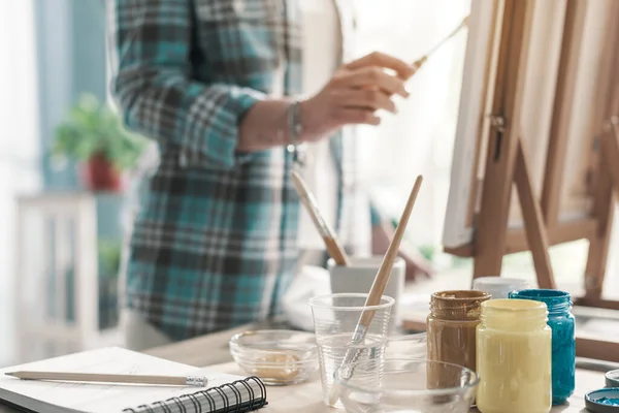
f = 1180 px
1. Could you estimate how far the jar of blue paint at [558, 339] is from the camera in mm?
1043
2. Quick question, how long is the wooden paintbrush at [377, 287] in mm?
222
3. The clear glass cup at [347, 335] width in mm?
66
4. Looking at this photo, what's the depth of the clear glass bowl at [275, 355] in mm?
1131
5. How far back from the lens is the glass jar of brown paint at [453, 329] in mm?
1041
